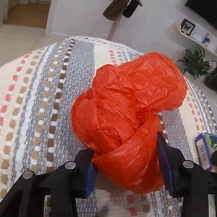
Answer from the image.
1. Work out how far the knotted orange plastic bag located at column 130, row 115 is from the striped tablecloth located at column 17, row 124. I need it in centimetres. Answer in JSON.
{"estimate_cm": 10.7}
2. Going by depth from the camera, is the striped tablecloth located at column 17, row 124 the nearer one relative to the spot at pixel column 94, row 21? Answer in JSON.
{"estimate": true}
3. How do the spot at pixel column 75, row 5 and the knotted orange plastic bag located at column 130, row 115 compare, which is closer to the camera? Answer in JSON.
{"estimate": "knotted orange plastic bag located at column 130, row 115"}
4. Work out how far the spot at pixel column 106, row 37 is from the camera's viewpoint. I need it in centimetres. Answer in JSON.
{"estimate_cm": 156.3}
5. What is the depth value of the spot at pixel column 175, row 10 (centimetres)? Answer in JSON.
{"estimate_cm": 126.3}
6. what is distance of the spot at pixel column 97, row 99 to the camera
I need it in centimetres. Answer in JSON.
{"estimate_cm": 10.6}
